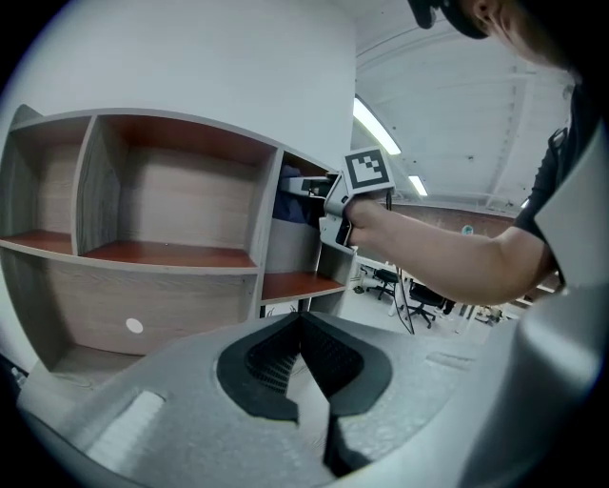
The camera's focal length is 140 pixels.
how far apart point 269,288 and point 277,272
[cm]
Around 10.5 cm
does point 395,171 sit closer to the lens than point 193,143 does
No
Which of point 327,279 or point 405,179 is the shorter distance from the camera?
Point 327,279
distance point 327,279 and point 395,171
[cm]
Around 384.6 cm
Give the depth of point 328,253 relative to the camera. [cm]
Around 45.6 cm
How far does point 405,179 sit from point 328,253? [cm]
Around 419.7 cm
